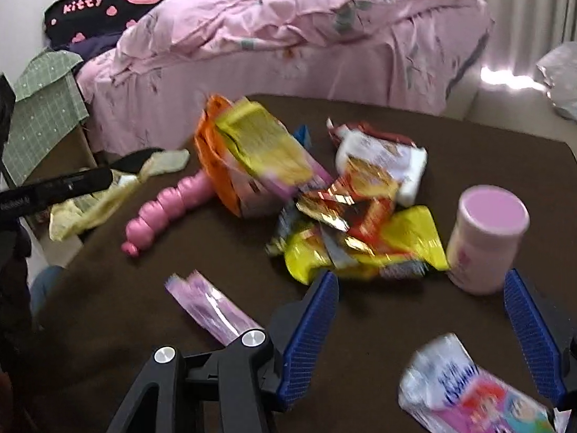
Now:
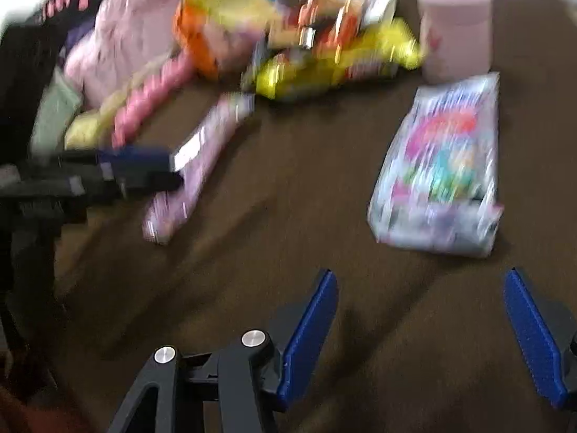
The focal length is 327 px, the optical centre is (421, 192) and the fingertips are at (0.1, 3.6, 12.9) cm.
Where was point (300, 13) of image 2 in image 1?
[333, 185]
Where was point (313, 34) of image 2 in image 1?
[346, 223]
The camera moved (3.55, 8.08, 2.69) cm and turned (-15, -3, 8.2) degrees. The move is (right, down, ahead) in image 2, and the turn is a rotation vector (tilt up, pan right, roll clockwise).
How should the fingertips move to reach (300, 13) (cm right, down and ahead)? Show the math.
Same point in image 1: (333, 185)
Lens distortion: too large to triangulate
Depth ≈ 22.2 cm
Right of the camera ≈ -9.7 cm
Down from the camera ≈ -14.5 cm
From the fingertips = (right, down, depth) - fingertips = (-9.7, -14.5, 22.2) - (0.1, 3.6, 12.9) = (-9.8, -18.1, 9.3) cm
If I closed now, would that point be between the fingertips? no
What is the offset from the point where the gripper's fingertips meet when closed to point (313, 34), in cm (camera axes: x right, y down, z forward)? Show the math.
Same point in image 1: (346, 223)
Lens distortion: too large to triangulate
Depth ≈ 21.4 cm
Right of the camera ≈ -8.1 cm
Down from the camera ≈ -11.8 cm
From the fingertips = (right, down, depth) - fingertips = (-8.1, -11.8, 21.4) - (0.1, 3.6, 12.9) = (-8.2, -15.4, 8.5) cm
If I closed now, would that point be between the fingertips? no
